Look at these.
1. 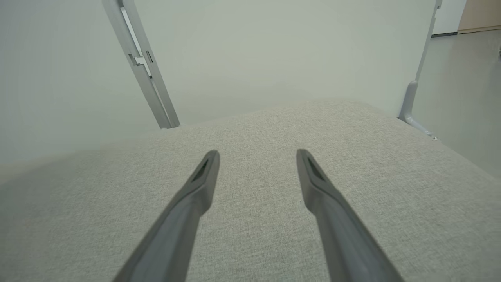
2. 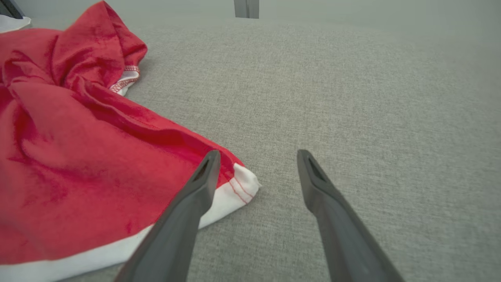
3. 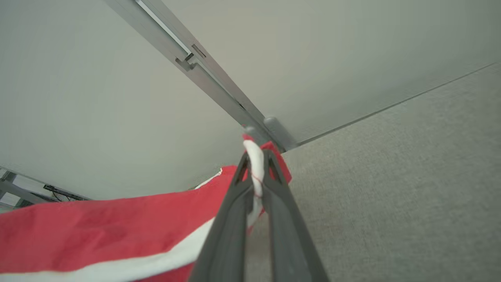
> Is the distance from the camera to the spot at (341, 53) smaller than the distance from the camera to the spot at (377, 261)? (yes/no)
No
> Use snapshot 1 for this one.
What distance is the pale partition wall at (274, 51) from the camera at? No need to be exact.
626mm
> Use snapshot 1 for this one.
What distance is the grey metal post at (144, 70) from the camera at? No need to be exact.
609mm
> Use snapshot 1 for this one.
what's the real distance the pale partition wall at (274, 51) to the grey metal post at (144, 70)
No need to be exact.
419mm
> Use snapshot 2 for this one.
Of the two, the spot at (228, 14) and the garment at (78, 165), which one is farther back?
The spot at (228, 14)
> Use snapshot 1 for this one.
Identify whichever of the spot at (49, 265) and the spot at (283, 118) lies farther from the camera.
The spot at (283, 118)
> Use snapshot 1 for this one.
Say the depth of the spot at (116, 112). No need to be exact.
663mm
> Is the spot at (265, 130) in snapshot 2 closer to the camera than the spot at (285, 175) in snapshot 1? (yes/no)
Yes
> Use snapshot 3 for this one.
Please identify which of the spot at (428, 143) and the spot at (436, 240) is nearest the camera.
The spot at (436, 240)
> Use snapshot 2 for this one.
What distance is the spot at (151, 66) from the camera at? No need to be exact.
214mm
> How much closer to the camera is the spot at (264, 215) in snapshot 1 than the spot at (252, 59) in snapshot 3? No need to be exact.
220mm
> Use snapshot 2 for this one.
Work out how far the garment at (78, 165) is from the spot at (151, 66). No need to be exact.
139mm
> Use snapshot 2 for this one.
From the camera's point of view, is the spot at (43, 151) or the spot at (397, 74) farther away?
The spot at (397, 74)
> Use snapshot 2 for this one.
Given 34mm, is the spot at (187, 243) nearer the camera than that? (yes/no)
No
